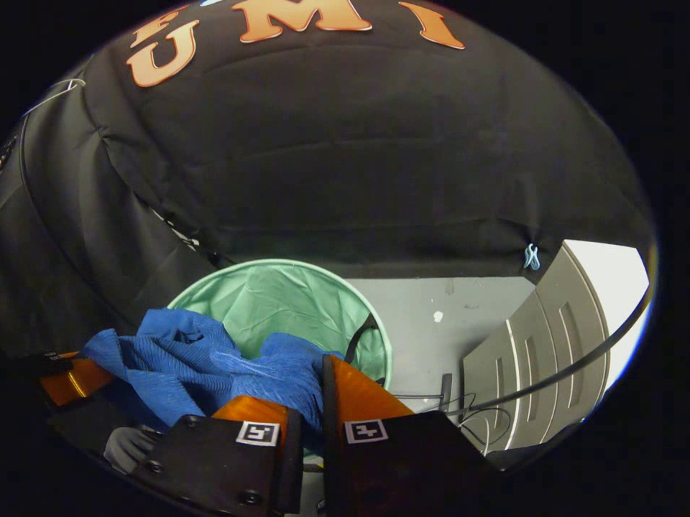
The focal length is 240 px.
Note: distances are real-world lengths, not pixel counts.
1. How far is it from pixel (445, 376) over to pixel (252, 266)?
~0.89 m
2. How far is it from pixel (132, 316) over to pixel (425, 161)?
~1.28 m
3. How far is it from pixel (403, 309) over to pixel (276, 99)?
~1.14 m
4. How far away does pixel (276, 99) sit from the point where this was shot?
~0.48 m
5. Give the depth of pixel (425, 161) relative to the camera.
~0.67 m
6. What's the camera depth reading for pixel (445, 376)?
~0.79 m
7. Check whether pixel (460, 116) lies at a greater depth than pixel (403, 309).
no
